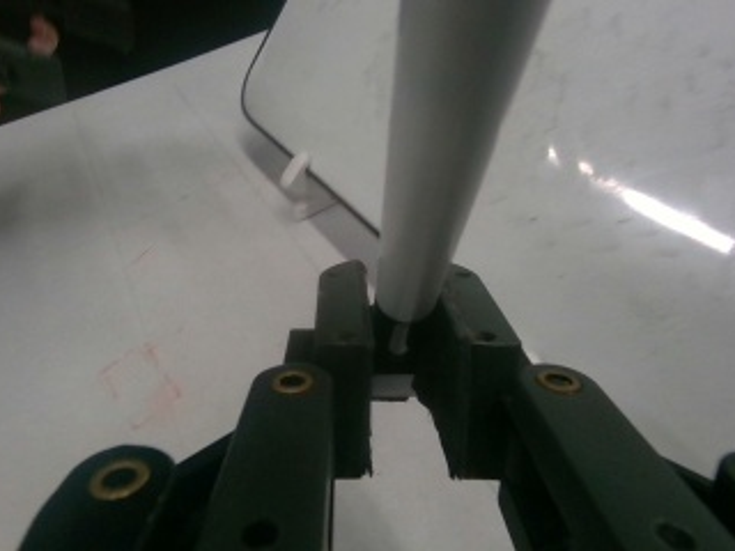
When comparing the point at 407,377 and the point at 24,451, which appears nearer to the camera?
the point at 407,377

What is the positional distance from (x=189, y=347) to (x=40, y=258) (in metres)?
0.147

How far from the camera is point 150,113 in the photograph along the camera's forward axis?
1.405ft

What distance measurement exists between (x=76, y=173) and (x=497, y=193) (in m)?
0.334

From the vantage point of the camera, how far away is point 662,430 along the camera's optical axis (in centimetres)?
14.0

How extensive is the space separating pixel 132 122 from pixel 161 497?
0.438 meters

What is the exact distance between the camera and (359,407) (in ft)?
0.253

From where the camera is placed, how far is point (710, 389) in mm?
135

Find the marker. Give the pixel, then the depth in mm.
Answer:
(451, 150), 54 mm

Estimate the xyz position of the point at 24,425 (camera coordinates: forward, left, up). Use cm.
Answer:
(22.2, 15.8, -6.9)

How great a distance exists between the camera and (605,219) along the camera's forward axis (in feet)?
0.535

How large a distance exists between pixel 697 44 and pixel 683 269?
0.071 m

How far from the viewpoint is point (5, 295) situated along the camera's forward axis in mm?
290

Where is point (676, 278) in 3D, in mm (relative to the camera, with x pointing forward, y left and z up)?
(146, -89, -1)

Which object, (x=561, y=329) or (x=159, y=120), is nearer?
(x=561, y=329)

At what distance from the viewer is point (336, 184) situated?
256mm

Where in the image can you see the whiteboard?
(671, 118)

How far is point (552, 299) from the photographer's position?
0.555ft

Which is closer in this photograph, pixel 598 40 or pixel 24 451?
pixel 598 40
